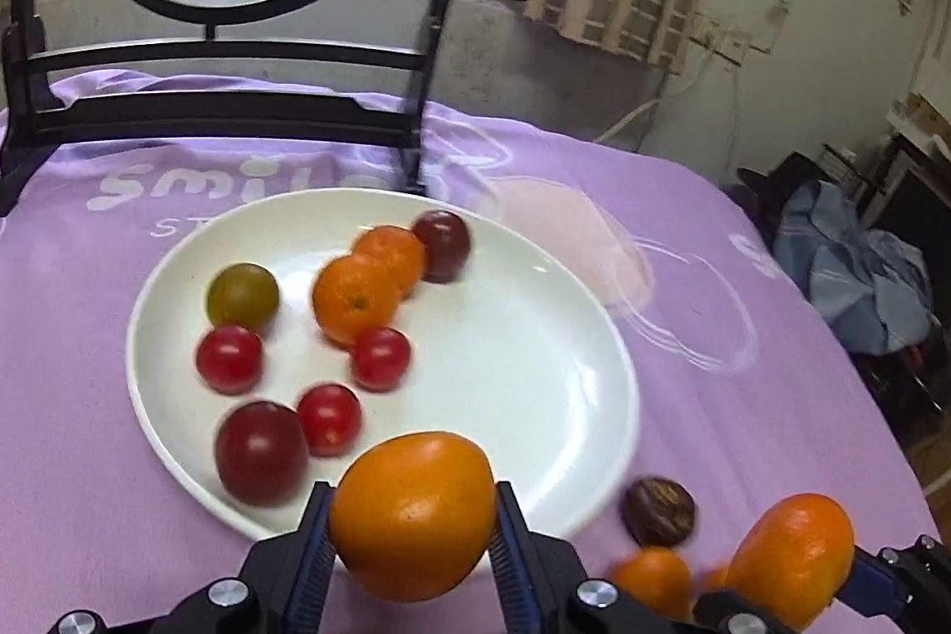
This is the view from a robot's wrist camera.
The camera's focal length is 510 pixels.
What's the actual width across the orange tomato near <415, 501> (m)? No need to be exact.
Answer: My estimate is 0.04 meters.
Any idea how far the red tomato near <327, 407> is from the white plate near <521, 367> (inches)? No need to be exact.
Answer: ~5 inches
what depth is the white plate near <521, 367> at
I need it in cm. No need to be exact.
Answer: Roughly 28 centimeters from the viewpoint.
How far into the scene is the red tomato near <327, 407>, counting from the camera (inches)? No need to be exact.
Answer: Looks like 8 inches.
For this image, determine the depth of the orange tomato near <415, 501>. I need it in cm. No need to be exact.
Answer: I'd estimate 10 centimeters.
